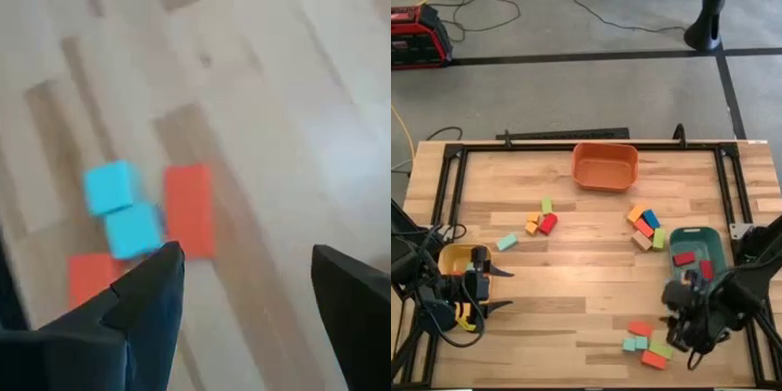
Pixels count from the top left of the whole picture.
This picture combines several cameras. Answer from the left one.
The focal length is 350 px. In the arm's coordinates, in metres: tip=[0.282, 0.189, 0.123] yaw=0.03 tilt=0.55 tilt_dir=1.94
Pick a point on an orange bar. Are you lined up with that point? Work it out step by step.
Orange bar: at (188, 210)
Where the gripper would land: (271, 256)
Error right in the image ≈ -0.052 m
Error up in the image ≈ 0.030 m
Image right, in the arm's axes = (cos(yaw), sin(yaw)) = (cos(0.03), sin(0.03)) = (1.000, 0.030)
Image up, in the arm's axes = (-sin(yaw), cos(yaw)) = (-0.030, 1.000)
Move = error right × image right + error up × image up = -0.052 × (1.000, 0.030) + 0.030 × (-0.030, 1.000) = (-0.053, 0.028) m
Goal = tip + move = (0.282, 0.189) + (-0.053, 0.028) = (0.229, 0.217) m
Length of the move = √((-0.053)² + 0.028²) = 0.060 m
Lined up (within 0.02 m)? 0.060 ≥ 0.02, so no
